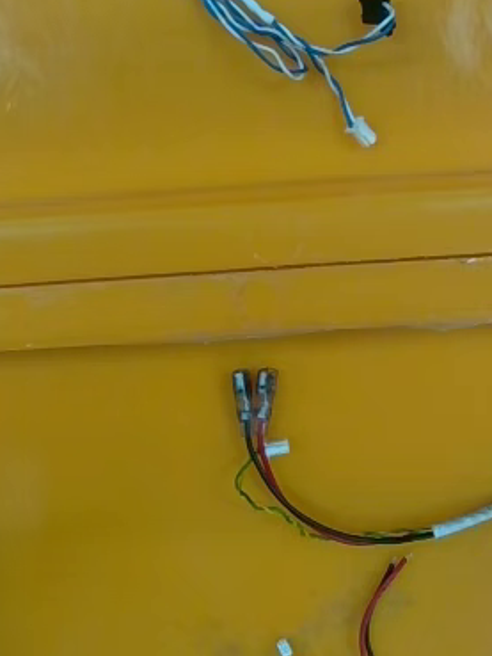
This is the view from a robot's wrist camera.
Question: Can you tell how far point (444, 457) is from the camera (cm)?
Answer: Maybe 23.9 centimeters.

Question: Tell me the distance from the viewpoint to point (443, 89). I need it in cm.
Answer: 21.9 centimeters, roughly.

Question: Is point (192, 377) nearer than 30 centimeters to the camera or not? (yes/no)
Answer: Yes

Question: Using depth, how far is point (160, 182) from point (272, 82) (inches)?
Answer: ~1.8 inches

